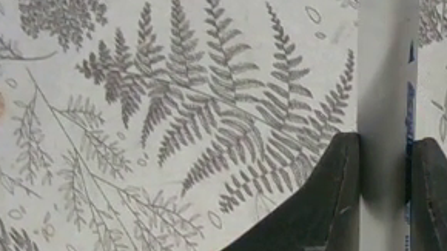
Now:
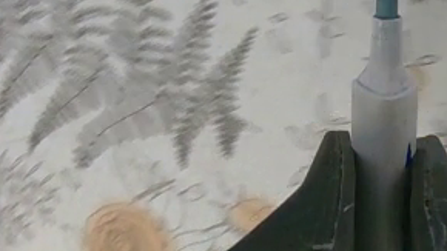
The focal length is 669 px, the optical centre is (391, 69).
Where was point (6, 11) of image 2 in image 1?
[175, 75]
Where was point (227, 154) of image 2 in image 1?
hidden
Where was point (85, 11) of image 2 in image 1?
[240, 82]
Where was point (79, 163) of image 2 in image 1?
[222, 208]
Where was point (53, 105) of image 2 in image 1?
[205, 157]
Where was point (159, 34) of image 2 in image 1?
[301, 107]
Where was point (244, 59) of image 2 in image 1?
hidden
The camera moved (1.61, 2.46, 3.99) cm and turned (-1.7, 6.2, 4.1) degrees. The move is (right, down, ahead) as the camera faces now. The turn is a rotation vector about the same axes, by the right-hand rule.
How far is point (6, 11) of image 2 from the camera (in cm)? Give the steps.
Match in image 1: (175, 75)
Lens distortion: small
Without the rotation = (175, 75) rotated by (1.7, -6.2, -4.1) degrees = (92, 74)
Disparity in x = 92 − 6 = 86 px
Pixels from centre = 92 − 391 = -299 px
Depth = (focal length × move right − pixels from centre × move ahead) ÷ disparity = (669 × 1.61 − (-299) × 3.99) ÷ 86 = (1077.09 − (-1193.01)) ÷ 86 = 2270.1 ÷ 86 = 26.4 cm
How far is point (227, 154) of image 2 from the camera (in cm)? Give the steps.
Match in image 1: hidden, so can't triangulate
Depth ≈ 24.7 cm
